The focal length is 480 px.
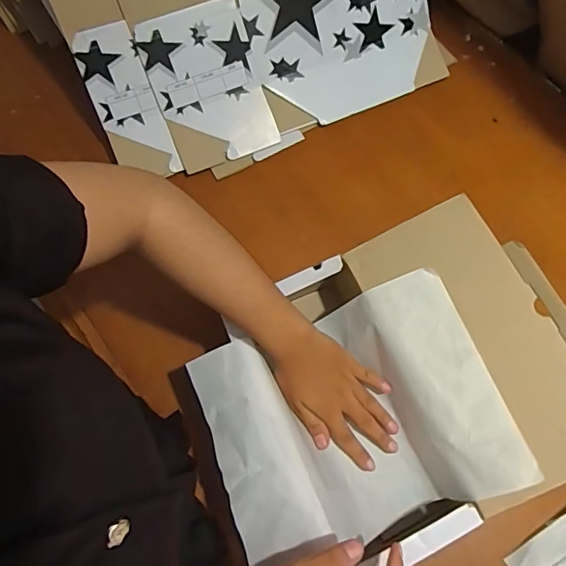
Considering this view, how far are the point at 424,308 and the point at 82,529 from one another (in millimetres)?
352

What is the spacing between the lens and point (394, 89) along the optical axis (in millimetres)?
695

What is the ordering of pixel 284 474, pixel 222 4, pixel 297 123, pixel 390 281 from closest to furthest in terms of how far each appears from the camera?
1. pixel 284 474
2. pixel 390 281
3. pixel 222 4
4. pixel 297 123

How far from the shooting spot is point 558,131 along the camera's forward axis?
68.8 cm

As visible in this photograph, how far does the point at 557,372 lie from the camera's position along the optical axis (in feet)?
1.492

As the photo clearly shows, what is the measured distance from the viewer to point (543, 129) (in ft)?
2.255

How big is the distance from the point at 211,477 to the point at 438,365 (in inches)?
10.62

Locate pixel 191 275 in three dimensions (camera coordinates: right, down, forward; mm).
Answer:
(-76, -7, 400)

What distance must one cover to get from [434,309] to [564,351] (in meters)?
0.121

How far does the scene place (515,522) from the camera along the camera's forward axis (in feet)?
1.766

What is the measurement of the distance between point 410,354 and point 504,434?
0.105 m

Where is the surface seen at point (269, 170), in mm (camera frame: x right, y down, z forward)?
(-19, -158, 661)

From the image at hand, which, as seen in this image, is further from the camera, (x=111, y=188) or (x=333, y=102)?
(x=333, y=102)

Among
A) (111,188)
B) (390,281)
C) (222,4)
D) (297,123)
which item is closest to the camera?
(111,188)

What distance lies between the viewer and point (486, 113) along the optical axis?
2.236 ft

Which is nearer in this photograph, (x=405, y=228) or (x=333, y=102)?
(x=405, y=228)

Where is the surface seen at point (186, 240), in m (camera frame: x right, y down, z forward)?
(-0.077, -0.034, 0.379)

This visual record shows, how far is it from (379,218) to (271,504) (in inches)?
14.67

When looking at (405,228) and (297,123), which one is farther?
(297,123)

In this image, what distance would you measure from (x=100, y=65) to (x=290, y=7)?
26.1 cm

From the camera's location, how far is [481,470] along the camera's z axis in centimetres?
44.4

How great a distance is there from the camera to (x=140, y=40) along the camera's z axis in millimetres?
586

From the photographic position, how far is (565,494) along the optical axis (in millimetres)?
539
